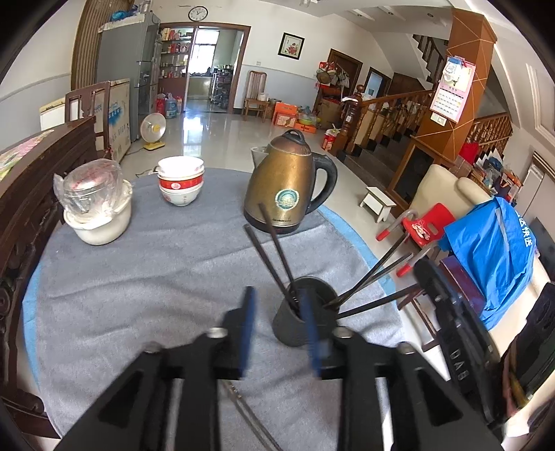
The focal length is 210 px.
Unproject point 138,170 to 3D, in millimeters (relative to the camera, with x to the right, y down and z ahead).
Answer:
(-1337, -652, 1669)

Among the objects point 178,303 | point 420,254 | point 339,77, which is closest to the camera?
point 178,303

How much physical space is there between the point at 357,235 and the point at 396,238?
144.4 centimetres

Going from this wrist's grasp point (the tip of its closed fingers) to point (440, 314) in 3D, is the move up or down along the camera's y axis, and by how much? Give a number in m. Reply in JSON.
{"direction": "down", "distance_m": 0.020}

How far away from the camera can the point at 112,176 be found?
1.036ft

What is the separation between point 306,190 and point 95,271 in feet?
1.63

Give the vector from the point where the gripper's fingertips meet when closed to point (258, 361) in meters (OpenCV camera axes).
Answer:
(-0.029, 0.157, 0.162)

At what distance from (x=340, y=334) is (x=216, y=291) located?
1.059ft

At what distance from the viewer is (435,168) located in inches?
53.92

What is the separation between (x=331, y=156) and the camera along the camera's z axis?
116.44 inches

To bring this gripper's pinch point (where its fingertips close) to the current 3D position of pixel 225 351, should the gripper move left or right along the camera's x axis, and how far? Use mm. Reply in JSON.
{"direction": "left", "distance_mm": 18}

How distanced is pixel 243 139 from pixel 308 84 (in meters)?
2.59

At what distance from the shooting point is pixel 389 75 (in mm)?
3886

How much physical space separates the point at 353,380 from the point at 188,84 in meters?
4.74

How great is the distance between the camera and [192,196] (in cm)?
49.3

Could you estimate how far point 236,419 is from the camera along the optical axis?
21.6cm

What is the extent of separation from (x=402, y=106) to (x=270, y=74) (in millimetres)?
2694

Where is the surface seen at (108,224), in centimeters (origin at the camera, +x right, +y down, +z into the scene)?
(-34.2, -2.8, 33.1)

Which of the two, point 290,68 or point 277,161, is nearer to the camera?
point 277,161

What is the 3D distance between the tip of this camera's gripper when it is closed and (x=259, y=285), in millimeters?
276

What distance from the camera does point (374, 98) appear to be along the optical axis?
93.21 inches

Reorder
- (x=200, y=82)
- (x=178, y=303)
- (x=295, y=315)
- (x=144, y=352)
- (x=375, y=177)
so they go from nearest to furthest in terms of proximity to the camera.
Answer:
(x=144, y=352)
(x=295, y=315)
(x=178, y=303)
(x=375, y=177)
(x=200, y=82)

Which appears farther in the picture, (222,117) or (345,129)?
(222,117)

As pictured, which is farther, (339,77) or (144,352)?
(339,77)

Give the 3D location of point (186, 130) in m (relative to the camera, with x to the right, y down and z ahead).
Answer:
(-1.360, -1.612, 2.702)

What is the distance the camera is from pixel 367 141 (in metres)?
2.88

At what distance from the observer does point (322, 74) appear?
364.2cm
